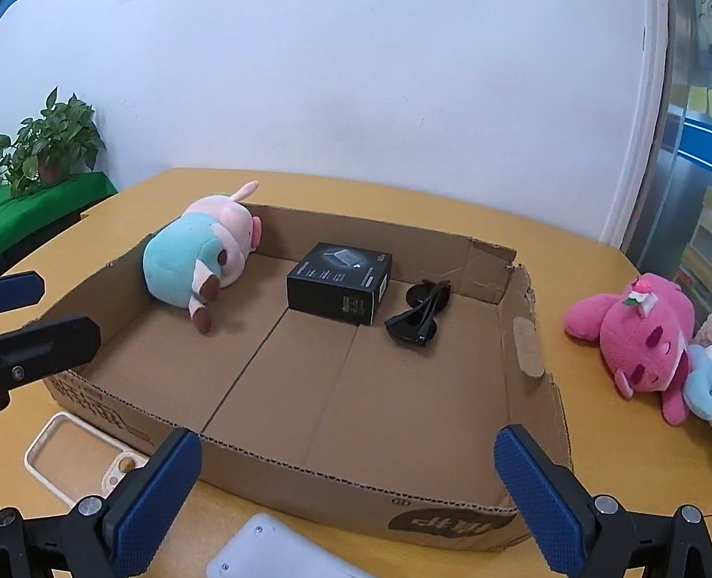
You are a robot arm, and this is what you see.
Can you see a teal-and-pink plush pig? Yes
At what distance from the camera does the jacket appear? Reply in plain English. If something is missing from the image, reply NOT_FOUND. NOT_FOUND
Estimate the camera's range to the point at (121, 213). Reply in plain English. 26.0in or so.
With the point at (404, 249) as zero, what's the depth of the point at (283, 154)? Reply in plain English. 17.7in more distance.
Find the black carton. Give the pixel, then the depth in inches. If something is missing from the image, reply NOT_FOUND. (339, 282), 14.9in
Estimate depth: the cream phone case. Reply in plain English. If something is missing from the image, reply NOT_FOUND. 8.0in from the camera.
